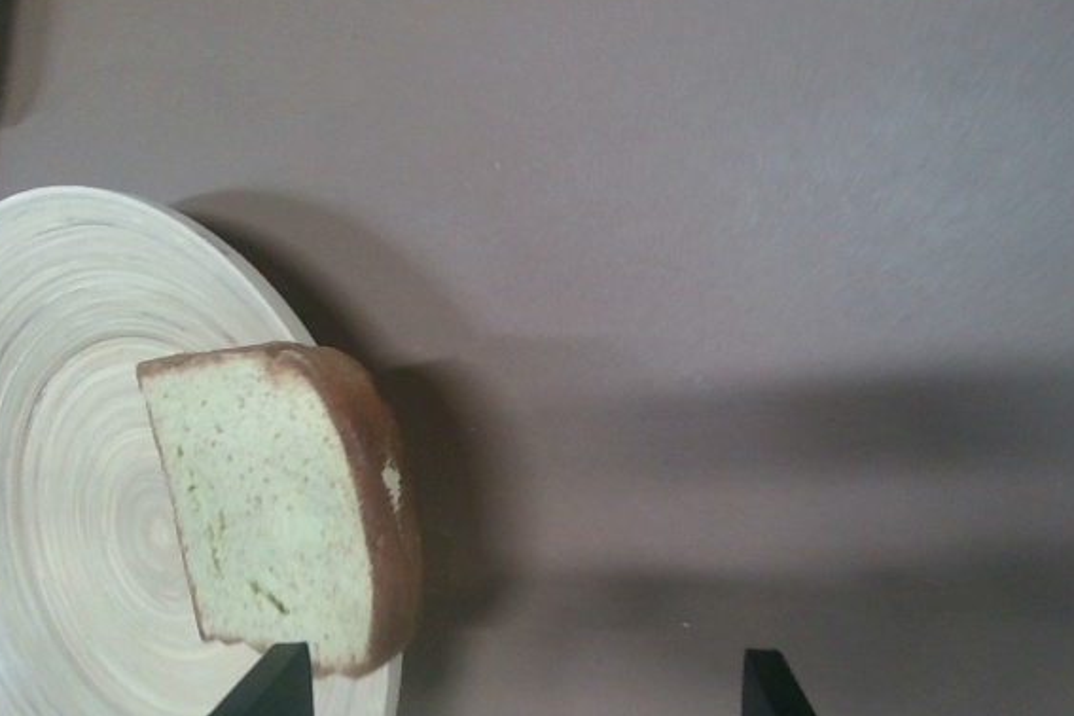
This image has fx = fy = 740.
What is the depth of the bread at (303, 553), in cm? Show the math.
Physical size ~ 10.6 cm
Edges: (253, 346), (333, 672)
Size in the image = sqrt((333 - 253)**2 + (672 - 346)**2) = 336 px
Depth = focal length * physical size / size in the image = 740 * 10.6 / 336 = 23.3 cm
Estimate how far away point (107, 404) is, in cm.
32.6
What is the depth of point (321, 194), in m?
0.283
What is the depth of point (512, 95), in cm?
24.7
